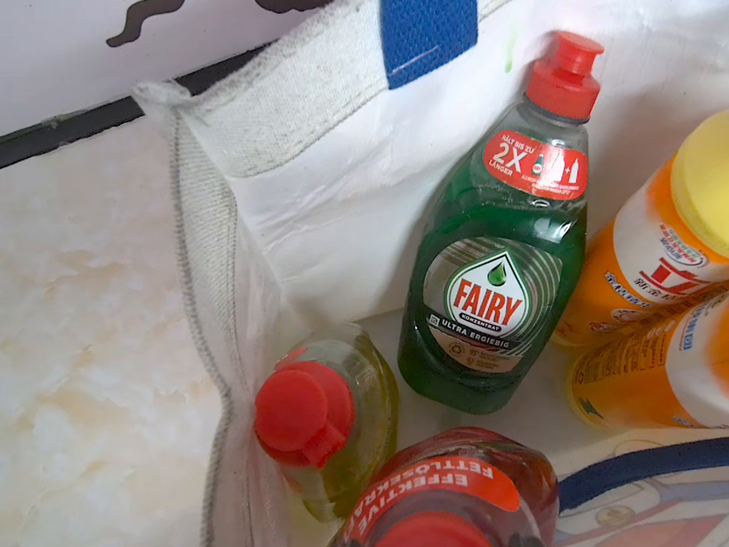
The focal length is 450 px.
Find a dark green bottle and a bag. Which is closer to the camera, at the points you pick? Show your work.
Dark green bottle: at (503, 246), depth ~ 21.4 cm
Bag: at (316, 148), depth ~ 13.7 cm
Depths: 13.7 < 21.4
Closer to the camera: bag
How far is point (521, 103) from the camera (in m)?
0.203
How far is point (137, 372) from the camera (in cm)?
31.9
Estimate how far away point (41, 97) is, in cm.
35.6
